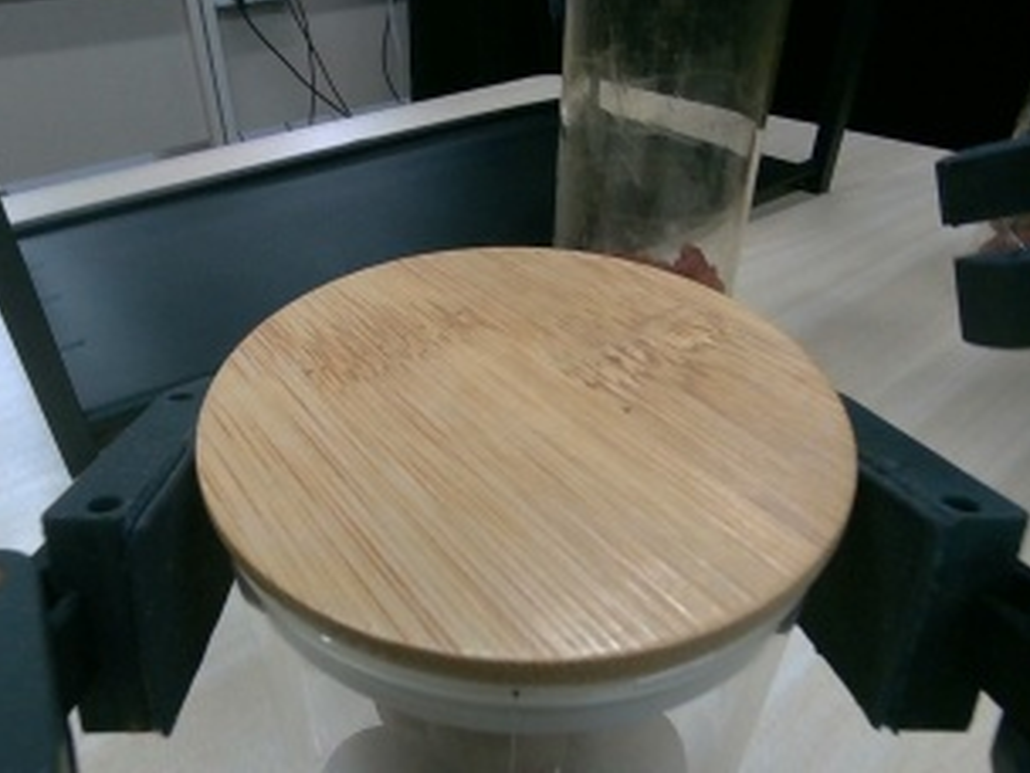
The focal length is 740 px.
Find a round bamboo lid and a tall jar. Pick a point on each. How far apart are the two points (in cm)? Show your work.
Round bamboo lid: pixel (530, 449), depth ≈ 6.2 cm
Tall jar: pixel (672, 18), depth ≈ 20.1 cm
Gap across the image ≈ 11.8 cm
Depth gap = 20.1 - 6.2 = 13.9 cm
Total distance = √(gap across the image² + depth gap²) = √(11.8² + 13.9²) = 18.2 cm
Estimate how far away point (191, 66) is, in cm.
158.7
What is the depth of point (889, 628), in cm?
6.7
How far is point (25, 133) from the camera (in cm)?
145.4
